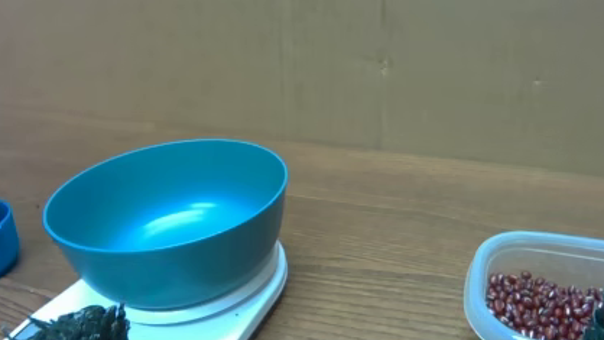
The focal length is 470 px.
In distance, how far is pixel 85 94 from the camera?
842mm

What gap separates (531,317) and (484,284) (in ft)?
0.120

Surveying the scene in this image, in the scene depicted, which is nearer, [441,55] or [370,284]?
[370,284]

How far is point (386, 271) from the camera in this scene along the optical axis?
0.412m

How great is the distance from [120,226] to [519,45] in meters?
0.466

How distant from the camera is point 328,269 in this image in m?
0.420

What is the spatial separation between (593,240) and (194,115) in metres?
0.605

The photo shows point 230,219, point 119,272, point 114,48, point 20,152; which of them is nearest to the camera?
point 119,272

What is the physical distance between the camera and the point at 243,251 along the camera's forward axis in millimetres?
315

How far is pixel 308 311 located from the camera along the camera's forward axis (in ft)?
1.229

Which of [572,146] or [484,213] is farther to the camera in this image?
[572,146]

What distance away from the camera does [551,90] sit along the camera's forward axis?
0.530 m

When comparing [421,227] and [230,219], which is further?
[421,227]

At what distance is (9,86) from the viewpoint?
2.987ft

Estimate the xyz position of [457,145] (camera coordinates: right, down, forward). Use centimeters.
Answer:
(20.8, -3.3, 60.6)

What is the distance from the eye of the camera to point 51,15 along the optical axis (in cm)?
80.5

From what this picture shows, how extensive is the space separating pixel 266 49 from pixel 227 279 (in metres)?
0.423

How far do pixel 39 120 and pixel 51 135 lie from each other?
0.092 meters

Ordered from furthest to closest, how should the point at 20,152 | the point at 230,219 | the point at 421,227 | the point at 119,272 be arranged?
1. the point at 20,152
2. the point at 421,227
3. the point at 230,219
4. the point at 119,272

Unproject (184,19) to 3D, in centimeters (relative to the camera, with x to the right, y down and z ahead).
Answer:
(-16.9, -22.0, 70.4)

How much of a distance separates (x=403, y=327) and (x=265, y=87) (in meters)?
0.438

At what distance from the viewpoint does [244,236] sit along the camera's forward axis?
12.16 inches

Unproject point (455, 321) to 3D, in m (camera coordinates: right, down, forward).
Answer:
(0.119, 0.117, 0.350)
